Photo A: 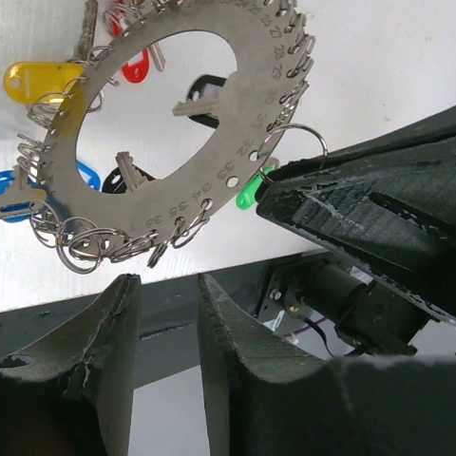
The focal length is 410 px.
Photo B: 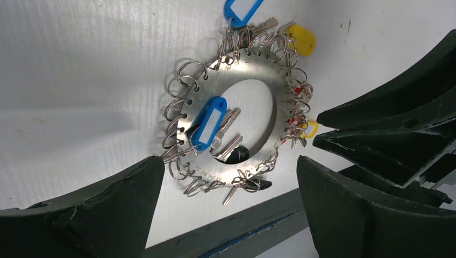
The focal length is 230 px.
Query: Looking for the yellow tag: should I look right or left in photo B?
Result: right
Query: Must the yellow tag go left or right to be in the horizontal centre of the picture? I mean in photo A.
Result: right
